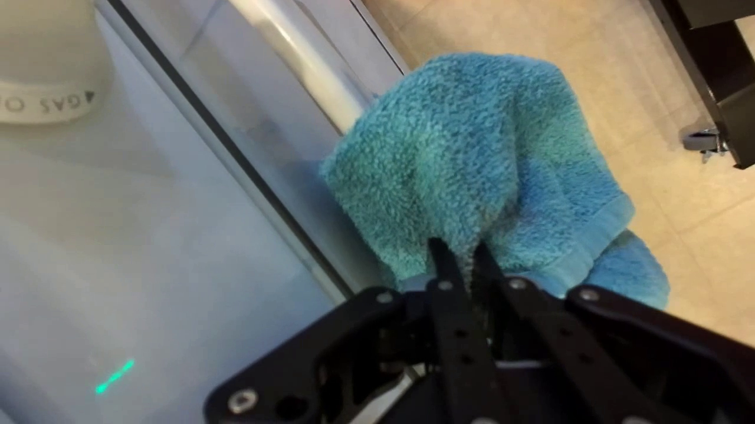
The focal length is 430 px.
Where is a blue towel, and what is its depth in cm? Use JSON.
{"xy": [472, 153], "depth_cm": 15.7}
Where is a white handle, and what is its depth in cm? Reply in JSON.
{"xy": [298, 58], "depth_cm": 16.8}
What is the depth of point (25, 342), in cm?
8.4
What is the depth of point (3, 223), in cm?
9.1
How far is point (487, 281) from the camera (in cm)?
13.7
